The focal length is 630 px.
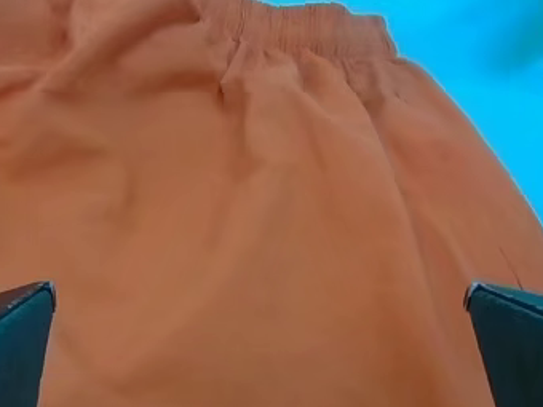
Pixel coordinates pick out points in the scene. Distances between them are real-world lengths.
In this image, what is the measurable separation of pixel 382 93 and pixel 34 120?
0.470ft

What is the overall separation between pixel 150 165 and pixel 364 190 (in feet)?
0.256

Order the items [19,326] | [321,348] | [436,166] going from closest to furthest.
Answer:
[19,326], [321,348], [436,166]

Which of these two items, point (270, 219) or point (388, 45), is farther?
point (388, 45)

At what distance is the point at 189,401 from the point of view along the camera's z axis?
0.164 meters

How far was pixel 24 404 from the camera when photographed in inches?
3.22

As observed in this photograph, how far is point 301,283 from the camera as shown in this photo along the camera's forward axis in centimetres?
19.9

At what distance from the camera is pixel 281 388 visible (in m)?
0.172

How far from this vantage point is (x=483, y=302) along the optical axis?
103 mm

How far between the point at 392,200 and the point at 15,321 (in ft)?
0.556

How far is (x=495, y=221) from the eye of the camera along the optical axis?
241 mm

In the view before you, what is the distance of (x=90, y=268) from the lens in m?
0.197

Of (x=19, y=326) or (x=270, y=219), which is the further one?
(x=270, y=219)

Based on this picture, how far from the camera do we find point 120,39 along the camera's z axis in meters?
0.255

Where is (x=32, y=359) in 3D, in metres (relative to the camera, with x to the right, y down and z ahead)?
(-0.035, 0.023, 0.087)

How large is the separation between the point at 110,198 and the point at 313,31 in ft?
0.435

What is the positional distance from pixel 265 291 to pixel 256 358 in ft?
0.080

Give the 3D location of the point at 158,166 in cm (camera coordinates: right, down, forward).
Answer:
(-4.1, -1.3, 23.2)

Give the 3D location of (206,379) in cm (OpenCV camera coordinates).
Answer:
(-1.8, 4.8, 17.0)

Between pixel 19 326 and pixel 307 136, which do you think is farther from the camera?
pixel 307 136

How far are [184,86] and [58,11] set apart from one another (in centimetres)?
6.3

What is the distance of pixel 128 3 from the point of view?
0.860ft

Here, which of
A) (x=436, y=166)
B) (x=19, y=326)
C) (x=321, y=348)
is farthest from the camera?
(x=436, y=166)
